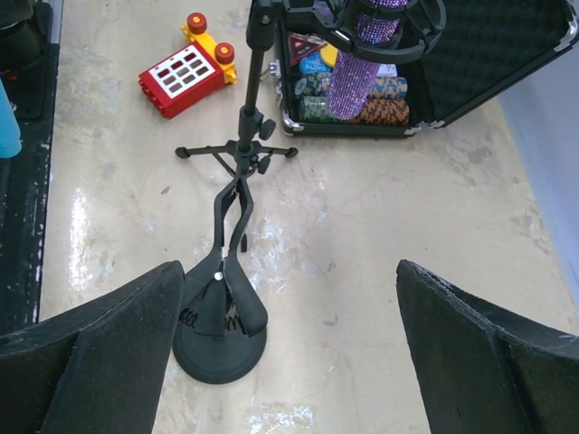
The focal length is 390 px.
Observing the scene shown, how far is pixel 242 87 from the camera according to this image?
1.953 ft

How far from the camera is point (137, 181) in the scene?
1.683ft

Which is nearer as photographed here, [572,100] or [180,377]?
[180,377]

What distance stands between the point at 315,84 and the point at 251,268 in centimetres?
27.9

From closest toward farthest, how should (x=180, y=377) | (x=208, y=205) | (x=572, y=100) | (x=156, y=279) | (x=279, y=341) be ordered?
(x=156, y=279)
(x=180, y=377)
(x=279, y=341)
(x=208, y=205)
(x=572, y=100)

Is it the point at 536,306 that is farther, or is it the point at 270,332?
the point at 536,306

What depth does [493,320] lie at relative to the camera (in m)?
0.089

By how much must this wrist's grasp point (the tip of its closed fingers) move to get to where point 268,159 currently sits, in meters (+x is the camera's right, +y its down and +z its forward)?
(-0.024, -0.095, 0.311)

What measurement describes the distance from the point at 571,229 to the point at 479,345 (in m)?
0.636

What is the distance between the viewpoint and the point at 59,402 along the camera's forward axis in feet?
0.211

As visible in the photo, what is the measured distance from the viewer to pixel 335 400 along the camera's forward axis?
1.492ft

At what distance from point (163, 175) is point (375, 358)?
36.0 cm

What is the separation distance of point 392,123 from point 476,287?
0.860ft

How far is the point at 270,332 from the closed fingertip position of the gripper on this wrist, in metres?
0.343

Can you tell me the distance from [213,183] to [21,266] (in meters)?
0.244

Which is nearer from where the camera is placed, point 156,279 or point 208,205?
point 156,279

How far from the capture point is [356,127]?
566mm

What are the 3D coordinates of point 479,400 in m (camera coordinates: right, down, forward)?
(0.044, 0.042, 0.089)

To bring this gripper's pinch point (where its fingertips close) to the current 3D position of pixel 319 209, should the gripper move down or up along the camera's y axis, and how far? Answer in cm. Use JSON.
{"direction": "up", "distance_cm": 3.9}

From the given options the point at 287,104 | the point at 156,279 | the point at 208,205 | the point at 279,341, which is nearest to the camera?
the point at 156,279

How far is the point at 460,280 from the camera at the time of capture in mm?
541

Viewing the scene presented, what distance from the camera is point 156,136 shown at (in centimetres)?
54.0

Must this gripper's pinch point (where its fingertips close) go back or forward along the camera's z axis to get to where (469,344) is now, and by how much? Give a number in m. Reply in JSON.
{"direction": "back", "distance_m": 0.054}

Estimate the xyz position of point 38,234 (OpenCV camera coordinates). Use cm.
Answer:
(-29.8, 2.1, 46.4)

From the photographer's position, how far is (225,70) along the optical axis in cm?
54.9

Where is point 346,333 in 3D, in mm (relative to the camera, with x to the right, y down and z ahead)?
(70, 145, 487)

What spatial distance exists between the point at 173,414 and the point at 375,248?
320 millimetres
